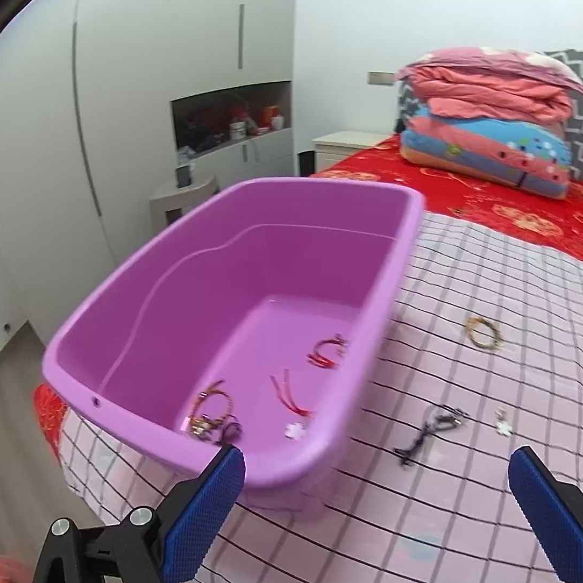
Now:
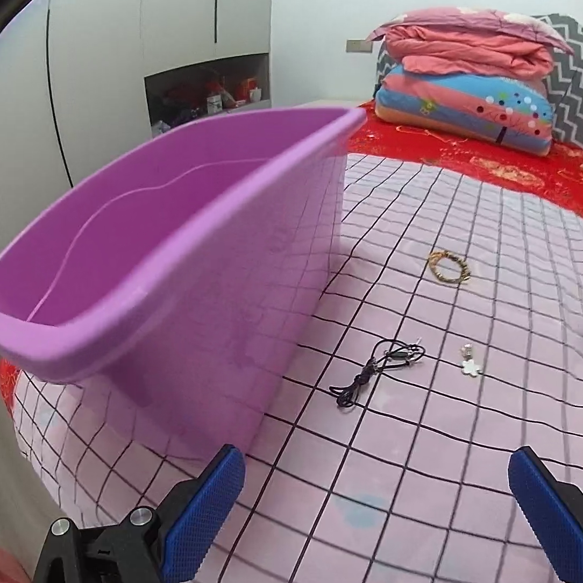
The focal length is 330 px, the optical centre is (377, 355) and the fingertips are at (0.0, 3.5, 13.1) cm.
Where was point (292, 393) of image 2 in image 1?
[361, 453]
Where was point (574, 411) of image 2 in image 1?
out of view
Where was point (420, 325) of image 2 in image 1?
[462, 390]
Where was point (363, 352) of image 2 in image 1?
[417, 416]
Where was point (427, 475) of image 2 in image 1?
[471, 518]
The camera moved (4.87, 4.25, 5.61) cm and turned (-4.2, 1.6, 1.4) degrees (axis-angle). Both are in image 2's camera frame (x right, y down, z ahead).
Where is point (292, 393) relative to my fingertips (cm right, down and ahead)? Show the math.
Match in image 1: (361, 453)
Lens distortion: small
Without the rotation = (361, 453) rotated by (4.2, -1.6, -1.4) degrees = (354, 428)
Parallax in x = 354 − 292 = 62 px
Pixels from centre = 354 − 377 = -23 px
Depth = (focal length × move right − pixels from centre × move ahead) ÷ parallax = (330 × 4.87 − (-23) × 5.61) ÷ 62 = (1607.1 − (-129.03)) ÷ 62 = 1736.13 ÷ 62 = 28.0 cm
Right of the camera ≈ -7.4 cm
Down from the camera ≈ 3.3 cm
From the fingertips = (right, down, depth) − fingertips = (-7.4, 3.3, 28.0) − (0.0, 3.5, 13.1) = (-7.4, -0.2, 14.9) cm
Is that point where the fingertips would close? no
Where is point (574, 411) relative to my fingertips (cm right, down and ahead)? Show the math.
Match in image 1: out of view, so can't triangulate
Depth ≈ 28.8 cm
Right of the camera ≈ 19.9 cm
Down from the camera ≈ 5.7 cm
From the fingertips = (right, down, depth) − fingertips = (19.9, 5.7, 28.8) − (0.0, 3.5, 13.1) = (19.9, 2.2, 15.7) cm
Is that point where the fingertips would close? no
